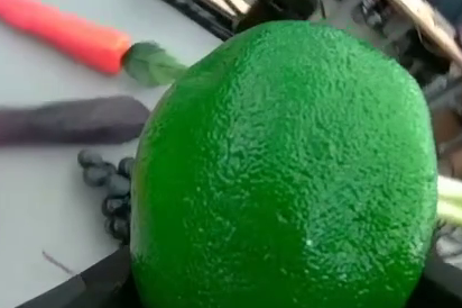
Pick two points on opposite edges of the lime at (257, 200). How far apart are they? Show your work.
Actual size ≈ 6.0 cm
Endpoints: (131, 200), (436, 200)
Size in pixels = 436 − 131 = 305 px
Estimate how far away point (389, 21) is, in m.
3.23
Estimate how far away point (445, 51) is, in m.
2.35
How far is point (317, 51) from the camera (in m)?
0.07
